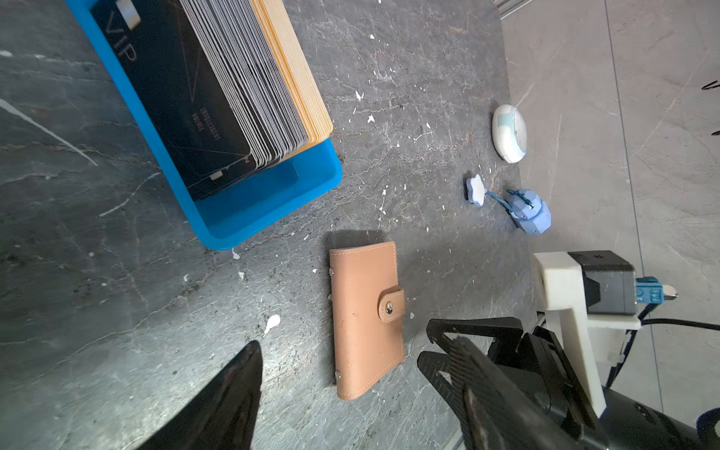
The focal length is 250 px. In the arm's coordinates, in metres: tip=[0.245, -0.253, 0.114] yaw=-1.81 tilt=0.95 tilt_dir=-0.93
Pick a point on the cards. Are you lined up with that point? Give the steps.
Cards: at (234, 89)
Where the gripper would land if lowered vertically: (255, 320)
Error right in the picture ≈ -0.040 m
Error up in the picture ≈ 0.113 m
Picture right, in the arm's axes = (cos(yaw), sin(yaw)) = (cos(-1.81), sin(-1.81)) = (-0.237, -0.972)
Picture up, in the arm's axes = (-sin(yaw), cos(yaw)) = (0.972, -0.237)
Move = error right · picture right + error up · picture up = -0.040 · (-0.237, -0.972) + 0.113 · (0.972, -0.237) = (0.119, 0.012) m
Goal = tip + move = (0.245, -0.253) + (0.119, 0.012) = (0.364, -0.241) m
Length of the move = √(0.119² + 0.012²) = 0.120 m
Lined up (within 0.02 m)? 0.120 ≥ 0.02, so no
